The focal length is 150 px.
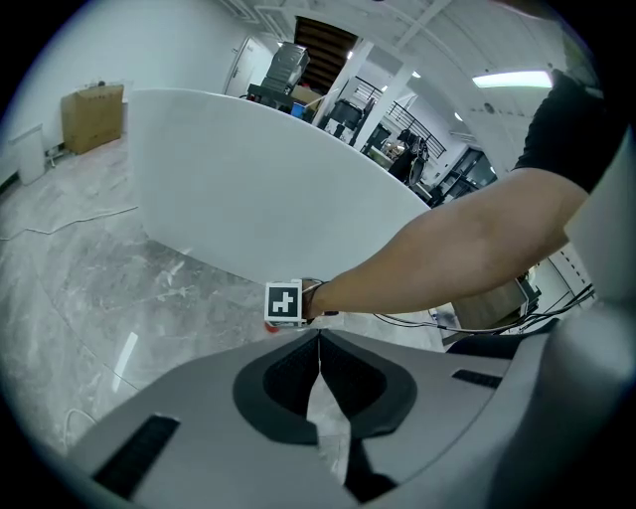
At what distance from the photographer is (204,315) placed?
16.42 inches

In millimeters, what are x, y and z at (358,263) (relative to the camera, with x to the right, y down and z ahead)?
(135, 25, 476)

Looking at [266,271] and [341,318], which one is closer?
[266,271]

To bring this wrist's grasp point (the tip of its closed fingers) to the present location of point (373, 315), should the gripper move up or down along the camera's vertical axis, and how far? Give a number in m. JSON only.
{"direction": "down", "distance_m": 0.277}

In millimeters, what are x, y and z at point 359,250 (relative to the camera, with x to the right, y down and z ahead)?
(126, -18, 433)

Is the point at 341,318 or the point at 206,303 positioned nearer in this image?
the point at 206,303

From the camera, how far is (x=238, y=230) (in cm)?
40.6

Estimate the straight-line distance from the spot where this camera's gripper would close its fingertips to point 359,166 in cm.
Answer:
29.6

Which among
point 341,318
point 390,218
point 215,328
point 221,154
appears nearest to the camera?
point 221,154

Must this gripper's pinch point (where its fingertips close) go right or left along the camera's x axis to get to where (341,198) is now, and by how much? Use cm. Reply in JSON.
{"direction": "right", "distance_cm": 4.8}

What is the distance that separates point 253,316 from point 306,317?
12.22 inches

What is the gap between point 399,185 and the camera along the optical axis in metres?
0.289

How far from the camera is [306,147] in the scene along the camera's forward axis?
0.830 feet

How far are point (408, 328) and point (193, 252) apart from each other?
1243 millimetres

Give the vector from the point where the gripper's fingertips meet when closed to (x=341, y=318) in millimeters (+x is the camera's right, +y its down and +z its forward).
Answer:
(109, 242, 564)

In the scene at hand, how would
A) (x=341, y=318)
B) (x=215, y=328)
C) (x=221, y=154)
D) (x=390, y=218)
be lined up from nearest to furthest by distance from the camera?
(x=221, y=154) < (x=390, y=218) < (x=215, y=328) < (x=341, y=318)

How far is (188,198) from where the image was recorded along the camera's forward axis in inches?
13.10

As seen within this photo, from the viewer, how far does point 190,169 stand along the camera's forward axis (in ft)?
0.905

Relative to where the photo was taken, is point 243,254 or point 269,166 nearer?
point 269,166

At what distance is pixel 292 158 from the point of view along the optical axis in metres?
0.269

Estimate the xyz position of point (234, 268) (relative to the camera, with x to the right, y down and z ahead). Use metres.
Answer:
(-0.319, 0.049, 0.539)

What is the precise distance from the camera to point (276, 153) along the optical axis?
0.860ft

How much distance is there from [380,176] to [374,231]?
14.4cm

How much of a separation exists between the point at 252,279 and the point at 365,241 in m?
0.454

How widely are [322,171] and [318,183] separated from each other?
0.027 m

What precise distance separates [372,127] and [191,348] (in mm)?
3434

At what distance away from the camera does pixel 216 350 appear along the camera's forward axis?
372 mm
